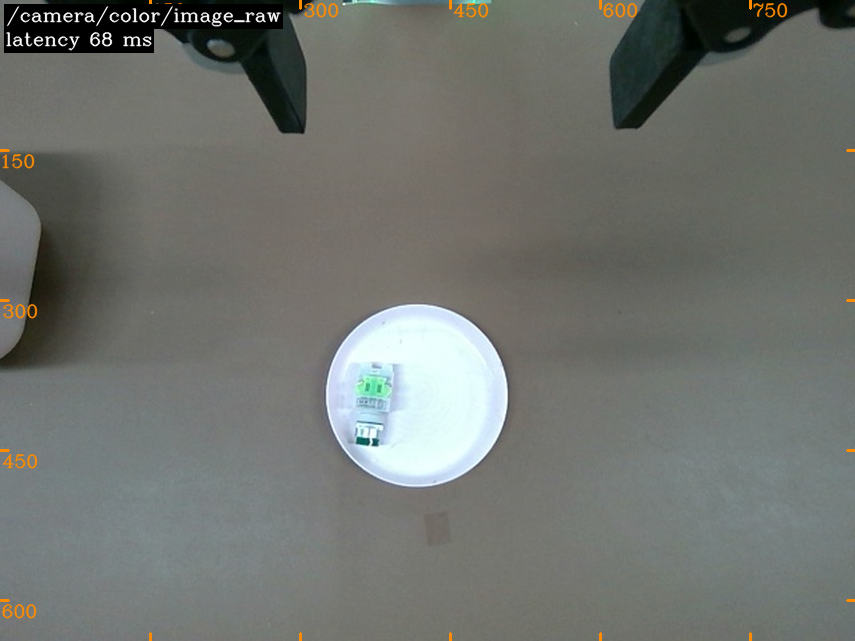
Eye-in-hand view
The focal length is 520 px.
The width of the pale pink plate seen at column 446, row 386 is 188mm.
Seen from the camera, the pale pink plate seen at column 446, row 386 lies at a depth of 544mm.
